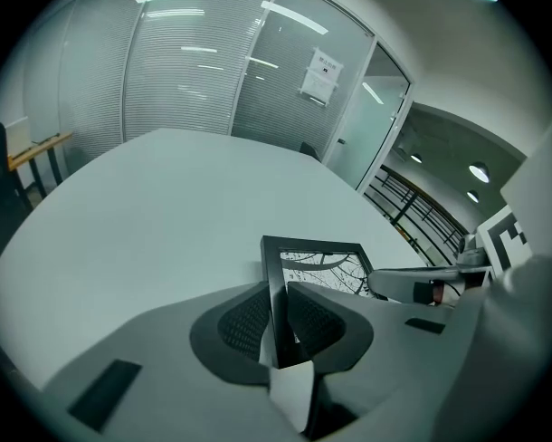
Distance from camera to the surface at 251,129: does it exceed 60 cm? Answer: yes
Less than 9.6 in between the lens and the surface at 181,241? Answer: yes
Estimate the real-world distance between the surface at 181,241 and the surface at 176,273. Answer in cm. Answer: 4.9 cm
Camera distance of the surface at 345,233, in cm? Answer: 30.5 cm
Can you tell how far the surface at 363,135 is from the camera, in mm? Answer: 1825 mm
